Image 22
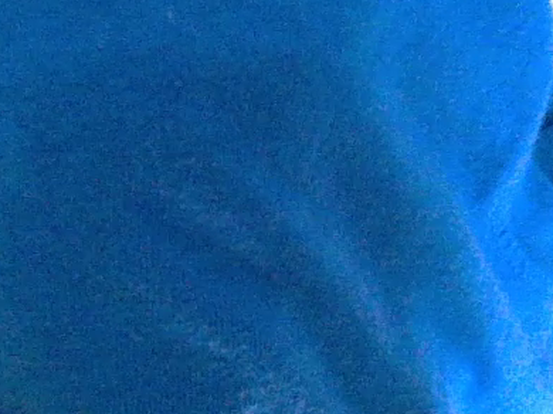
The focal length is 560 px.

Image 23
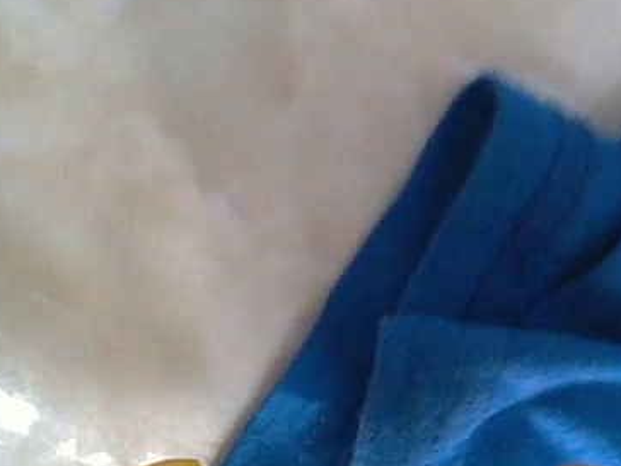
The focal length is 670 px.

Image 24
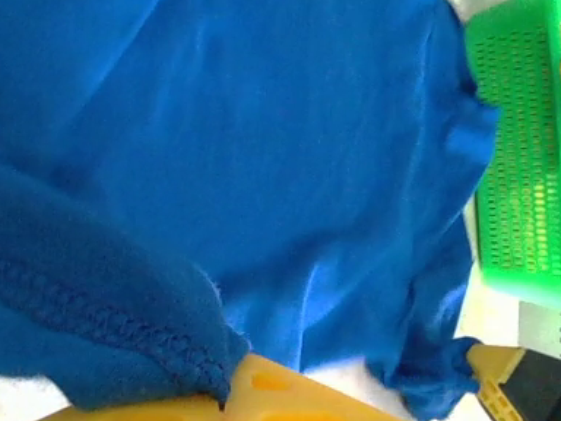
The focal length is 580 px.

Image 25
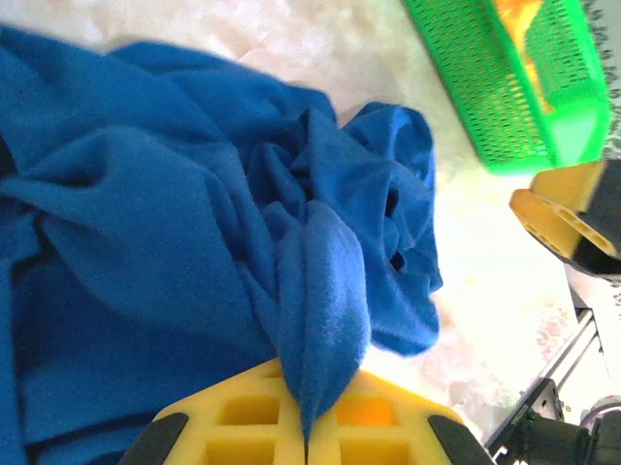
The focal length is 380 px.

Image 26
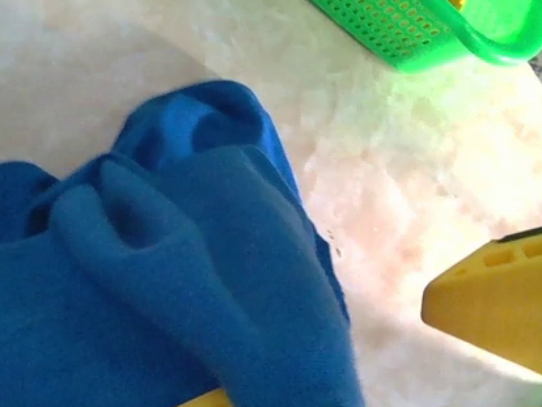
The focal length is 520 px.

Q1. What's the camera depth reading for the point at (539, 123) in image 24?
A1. 23.2 inches

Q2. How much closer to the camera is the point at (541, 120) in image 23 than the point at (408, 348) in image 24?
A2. 14.1 inches

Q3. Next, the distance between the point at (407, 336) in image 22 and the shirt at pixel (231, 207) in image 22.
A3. 1.6 inches

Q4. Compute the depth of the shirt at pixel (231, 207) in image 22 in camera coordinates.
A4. 3.1 inches

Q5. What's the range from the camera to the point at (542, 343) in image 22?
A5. 5.6 inches

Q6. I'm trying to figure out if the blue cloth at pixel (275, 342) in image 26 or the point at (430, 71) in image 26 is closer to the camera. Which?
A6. the blue cloth at pixel (275, 342) in image 26

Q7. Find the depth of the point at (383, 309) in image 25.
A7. 10.1 inches

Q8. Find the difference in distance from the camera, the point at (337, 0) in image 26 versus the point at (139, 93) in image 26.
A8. 2.5 inches

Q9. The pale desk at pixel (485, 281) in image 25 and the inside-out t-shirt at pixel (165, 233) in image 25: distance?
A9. 16.6 inches

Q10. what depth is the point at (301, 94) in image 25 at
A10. 12.0 inches

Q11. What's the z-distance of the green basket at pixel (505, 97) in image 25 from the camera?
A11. 16.3 inches

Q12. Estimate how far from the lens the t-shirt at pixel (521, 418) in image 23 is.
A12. 4.5 inches

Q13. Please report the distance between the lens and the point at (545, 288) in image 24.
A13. 24.2 inches

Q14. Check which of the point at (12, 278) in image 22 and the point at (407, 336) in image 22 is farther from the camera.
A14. the point at (407, 336) in image 22

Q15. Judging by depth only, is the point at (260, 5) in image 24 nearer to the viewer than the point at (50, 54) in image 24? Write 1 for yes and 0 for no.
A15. 0

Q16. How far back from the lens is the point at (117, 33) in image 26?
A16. 13.0 inches

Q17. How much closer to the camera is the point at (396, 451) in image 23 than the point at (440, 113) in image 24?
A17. 16.3 inches

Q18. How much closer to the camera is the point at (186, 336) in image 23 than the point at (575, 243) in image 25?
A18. 7.0 inches

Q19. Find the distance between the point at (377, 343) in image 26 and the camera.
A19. 14.3 inches

